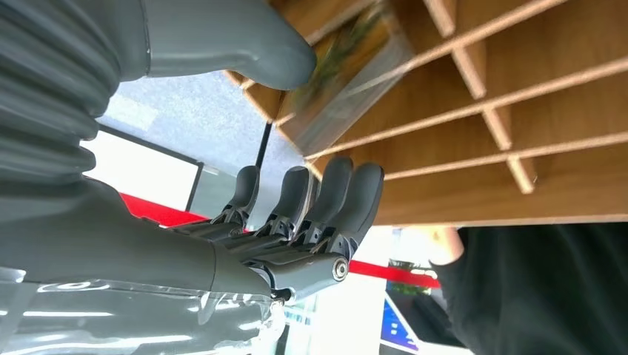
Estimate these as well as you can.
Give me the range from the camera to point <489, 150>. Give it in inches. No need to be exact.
5

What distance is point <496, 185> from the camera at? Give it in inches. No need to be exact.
6

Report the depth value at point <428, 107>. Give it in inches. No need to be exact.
5

